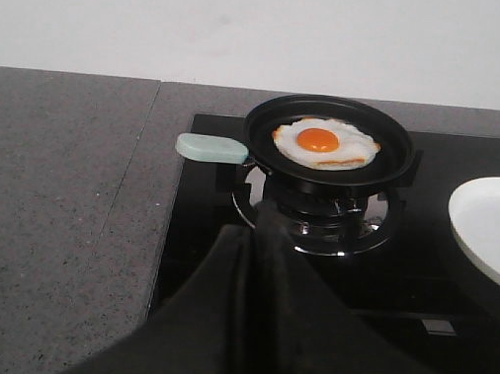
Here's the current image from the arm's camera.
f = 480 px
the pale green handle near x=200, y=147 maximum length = 6.2 cm
